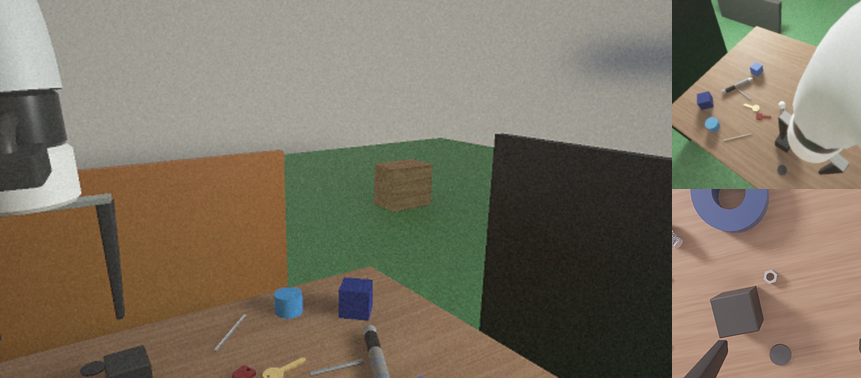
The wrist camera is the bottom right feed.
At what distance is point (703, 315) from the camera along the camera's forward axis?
0.792 feet

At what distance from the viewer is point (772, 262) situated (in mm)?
225

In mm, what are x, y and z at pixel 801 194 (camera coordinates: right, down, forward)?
(35, -89, 213)

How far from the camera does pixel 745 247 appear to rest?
22.6 centimetres

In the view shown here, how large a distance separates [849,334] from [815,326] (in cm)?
3.7

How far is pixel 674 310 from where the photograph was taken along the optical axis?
0.245 meters

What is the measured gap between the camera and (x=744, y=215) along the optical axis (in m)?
0.203

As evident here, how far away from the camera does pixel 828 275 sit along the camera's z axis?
220 mm

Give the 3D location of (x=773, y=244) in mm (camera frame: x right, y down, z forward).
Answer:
(7, -40, 222)

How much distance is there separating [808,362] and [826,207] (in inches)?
6.50

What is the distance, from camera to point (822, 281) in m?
0.222

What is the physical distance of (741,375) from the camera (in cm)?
24.6

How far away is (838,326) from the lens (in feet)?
0.742

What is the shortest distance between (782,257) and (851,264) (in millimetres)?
72

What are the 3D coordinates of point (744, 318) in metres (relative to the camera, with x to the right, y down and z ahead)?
(-0.020, 0.031, 0.197)

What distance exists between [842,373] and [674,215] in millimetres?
245

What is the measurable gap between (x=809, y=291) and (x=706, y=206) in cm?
13.1
